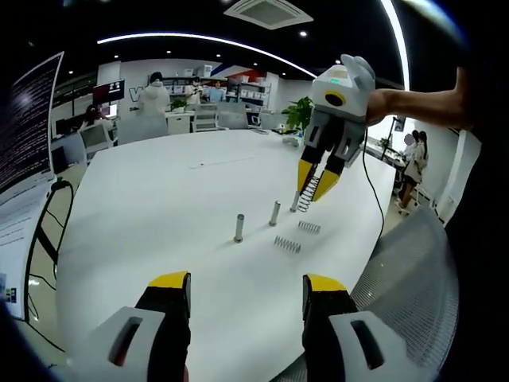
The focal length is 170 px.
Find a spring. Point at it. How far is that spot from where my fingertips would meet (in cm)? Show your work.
Where the fingertips would meet: pixel (255, 277), depth: about 11.6 cm
Spring: pixel (290, 246), depth: about 31.0 cm
Forward = object depth - fingertip depth = 31.0 - 11.6 = 19.4 cm
Right of the fingertips: about 7.5 cm
Down from the fingertips: about 3.4 cm
Total distance = sqrt(forward^2 + right^2 + down^2) = sqrt(19.4^2 + 7.5^2 + 3.4^2) = 21.1 cm
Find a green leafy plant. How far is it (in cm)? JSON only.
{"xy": [299, 111], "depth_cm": 81.1}
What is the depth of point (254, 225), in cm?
35.2
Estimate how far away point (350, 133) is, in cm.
18.3
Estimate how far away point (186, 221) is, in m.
0.33
